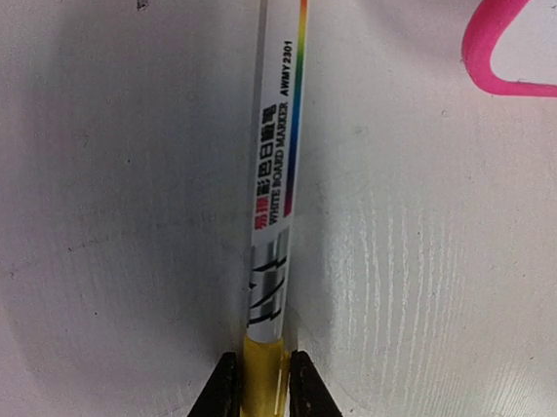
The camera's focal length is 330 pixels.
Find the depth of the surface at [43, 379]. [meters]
0.089 meters

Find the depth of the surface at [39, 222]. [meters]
0.080 meters

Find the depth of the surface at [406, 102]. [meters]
0.092 meters

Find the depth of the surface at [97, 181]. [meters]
0.081 meters

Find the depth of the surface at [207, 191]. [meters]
0.087 meters

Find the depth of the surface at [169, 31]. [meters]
0.077 meters

